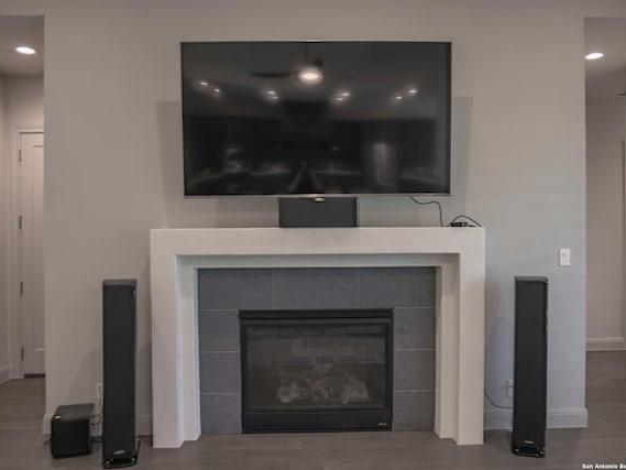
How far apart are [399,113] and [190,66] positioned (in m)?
1.18

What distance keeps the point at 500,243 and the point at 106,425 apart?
245 cm

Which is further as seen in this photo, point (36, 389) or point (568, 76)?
point (36, 389)

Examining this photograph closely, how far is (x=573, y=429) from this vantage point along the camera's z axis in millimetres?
3129

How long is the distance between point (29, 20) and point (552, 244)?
344 centimetres

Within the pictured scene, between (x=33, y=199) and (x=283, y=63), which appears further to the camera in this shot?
(x=33, y=199)

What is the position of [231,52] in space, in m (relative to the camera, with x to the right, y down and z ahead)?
(-0.45, -1.00, 2.86)

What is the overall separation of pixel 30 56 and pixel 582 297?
4099 millimetres

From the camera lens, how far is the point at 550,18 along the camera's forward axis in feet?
10.2

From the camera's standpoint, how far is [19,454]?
292 cm

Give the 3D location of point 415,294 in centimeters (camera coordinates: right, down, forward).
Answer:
(62, 36, 311)

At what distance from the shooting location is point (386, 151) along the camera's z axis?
115 inches

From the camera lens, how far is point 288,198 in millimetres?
2883

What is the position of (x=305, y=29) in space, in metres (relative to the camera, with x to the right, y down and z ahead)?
(-0.05, -1.22, 3.09)

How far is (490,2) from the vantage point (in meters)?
3.11

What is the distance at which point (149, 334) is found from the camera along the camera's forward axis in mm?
3146

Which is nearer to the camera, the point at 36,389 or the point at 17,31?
the point at 17,31

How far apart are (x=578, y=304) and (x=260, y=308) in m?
1.95

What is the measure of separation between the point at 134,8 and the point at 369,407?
2763 millimetres

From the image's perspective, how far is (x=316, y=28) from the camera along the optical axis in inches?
122

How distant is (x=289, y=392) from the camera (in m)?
3.20
